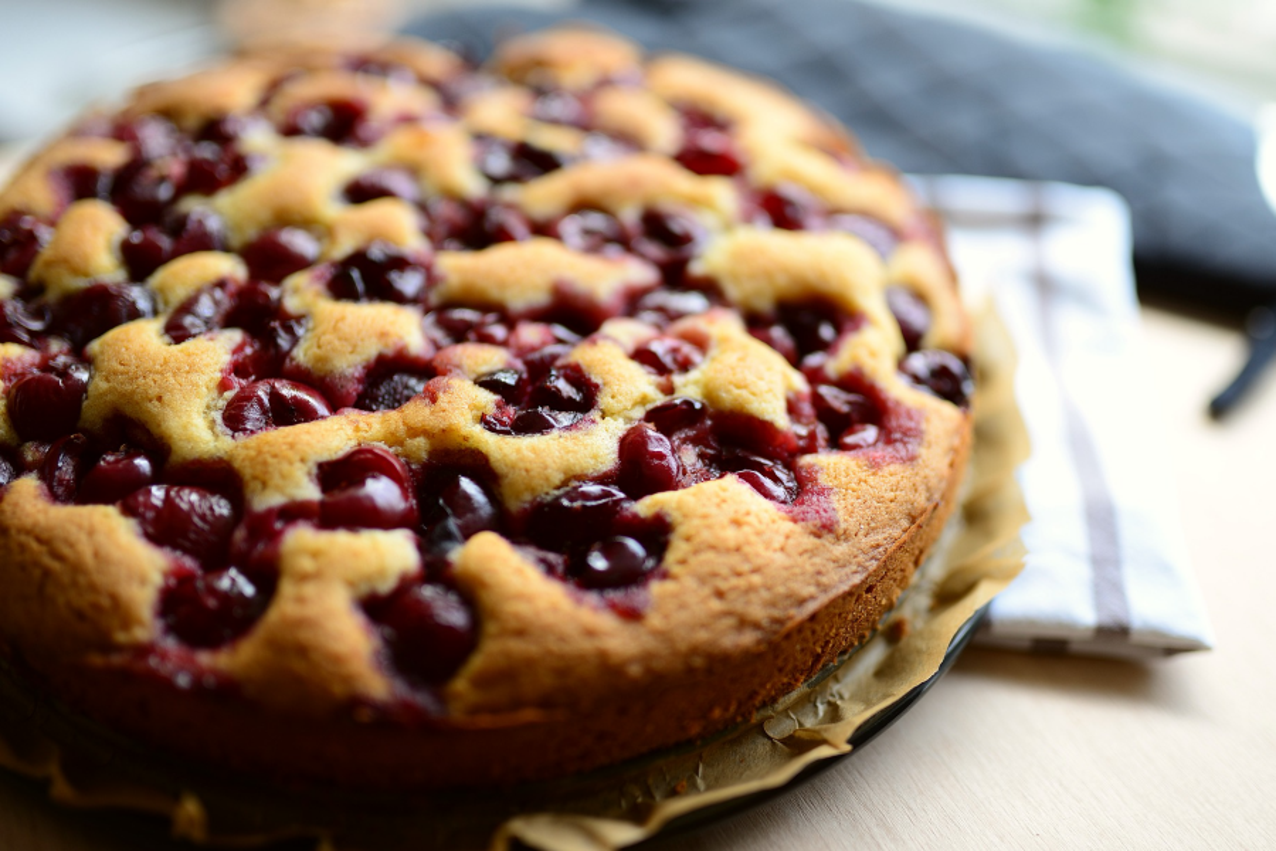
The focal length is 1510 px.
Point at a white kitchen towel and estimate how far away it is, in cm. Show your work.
Position in the image: (1076, 423)
Edge pixels: (1025, 185), (1123, 653)
Span in pixels = √((1123 − 1025)² + (653 − 185)²) = 478 px
Real span ≈ 12.6 cm
Depth = focal length × real span / span in pixels = 1510 × 12.6 / 478 = 39.8 cm
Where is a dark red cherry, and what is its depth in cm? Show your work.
Position in the image: (185, 519)
Edge pixels: (125, 498), (230, 536)
Span in pixels = √((230 − 125)² + (536 − 498)²) = 112 px
Real span ≈ 2.2 cm
Depth = focal length × real span / span in pixels = 1510 × 2.2 / 112 = 29.7 cm
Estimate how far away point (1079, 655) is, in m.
0.352
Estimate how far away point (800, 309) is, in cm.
36.9
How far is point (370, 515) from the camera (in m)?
0.299
